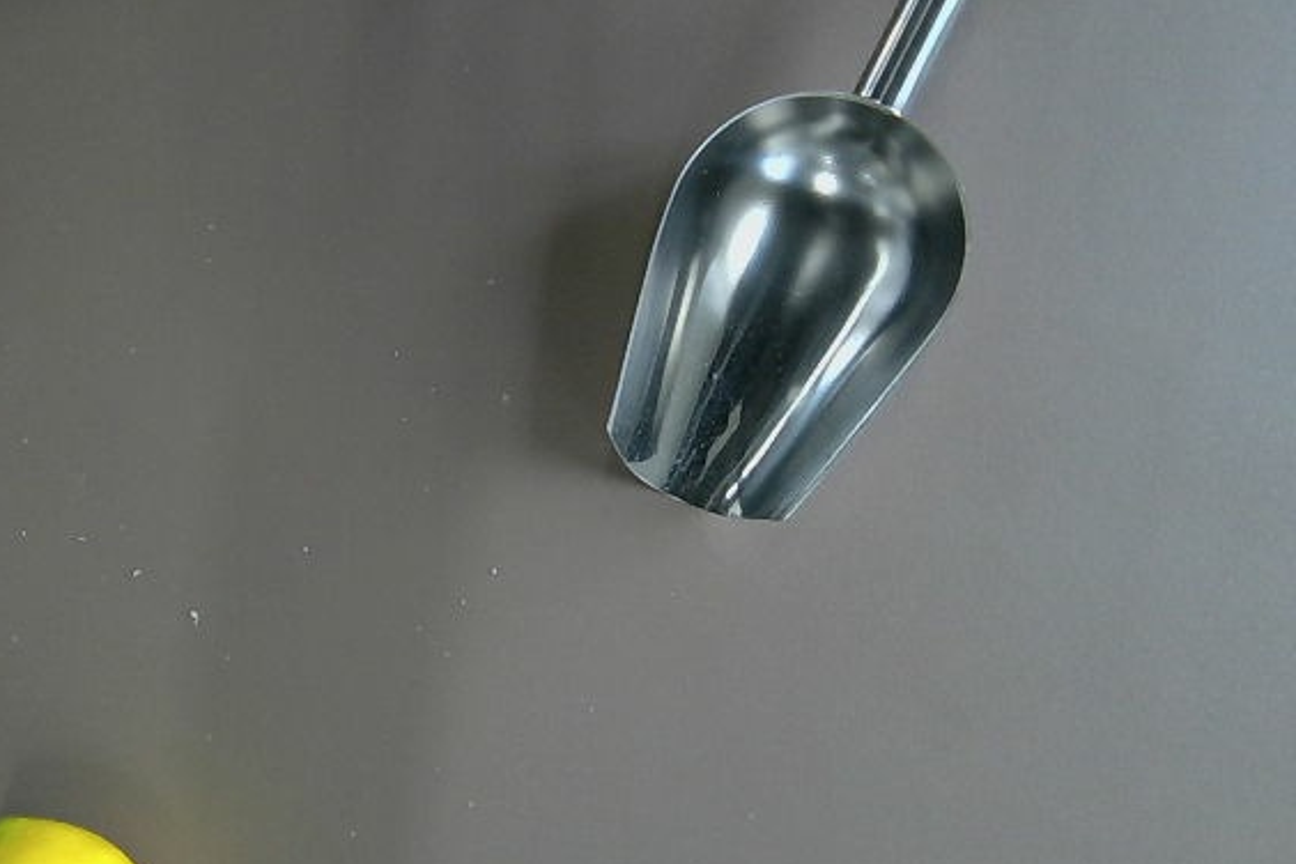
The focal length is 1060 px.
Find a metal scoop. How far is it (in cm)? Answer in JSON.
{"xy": [807, 249], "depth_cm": 36.3}
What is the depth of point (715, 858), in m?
0.389
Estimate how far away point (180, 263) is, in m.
0.394
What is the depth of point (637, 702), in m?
0.389
